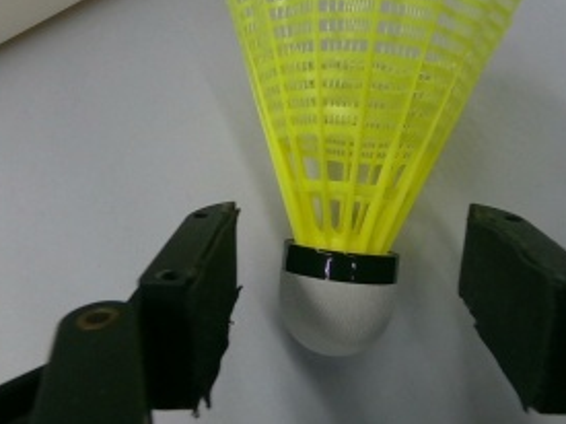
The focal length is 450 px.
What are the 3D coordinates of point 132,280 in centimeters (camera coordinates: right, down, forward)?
(-4.2, 1.9, 12.9)

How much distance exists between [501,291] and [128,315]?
6.0 centimetres

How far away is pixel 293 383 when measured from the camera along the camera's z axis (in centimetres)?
11.1

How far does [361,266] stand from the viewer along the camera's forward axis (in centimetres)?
9.1

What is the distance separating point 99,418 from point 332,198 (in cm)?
5.9

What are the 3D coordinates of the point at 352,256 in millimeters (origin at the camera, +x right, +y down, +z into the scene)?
(14, 9, 91)

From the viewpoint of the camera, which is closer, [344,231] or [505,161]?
[344,231]

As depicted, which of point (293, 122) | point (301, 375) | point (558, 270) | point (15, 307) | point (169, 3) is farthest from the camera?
point (169, 3)

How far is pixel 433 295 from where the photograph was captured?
0.362 ft

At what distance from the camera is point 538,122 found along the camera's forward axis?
118mm

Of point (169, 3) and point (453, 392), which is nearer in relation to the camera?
point (453, 392)

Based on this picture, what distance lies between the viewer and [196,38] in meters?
0.151

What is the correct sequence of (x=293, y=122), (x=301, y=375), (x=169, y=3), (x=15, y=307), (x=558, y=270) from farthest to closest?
1. (x=169, y=3)
2. (x=15, y=307)
3. (x=301, y=375)
4. (x=293, y=122)
5. (x=558, y=270)

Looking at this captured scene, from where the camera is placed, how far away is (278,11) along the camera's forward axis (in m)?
0.086

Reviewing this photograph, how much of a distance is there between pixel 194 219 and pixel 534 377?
0.212 feet

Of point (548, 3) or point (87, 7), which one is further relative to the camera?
point (87, 7)

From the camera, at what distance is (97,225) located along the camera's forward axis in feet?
0.449

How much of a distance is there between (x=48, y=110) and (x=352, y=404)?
134mm

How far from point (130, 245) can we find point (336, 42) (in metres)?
0.084

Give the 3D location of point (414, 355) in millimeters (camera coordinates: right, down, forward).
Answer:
(32, 35, 107)

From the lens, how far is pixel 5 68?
0.164m

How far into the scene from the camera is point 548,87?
12.0 centimetres

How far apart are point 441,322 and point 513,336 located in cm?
3.6
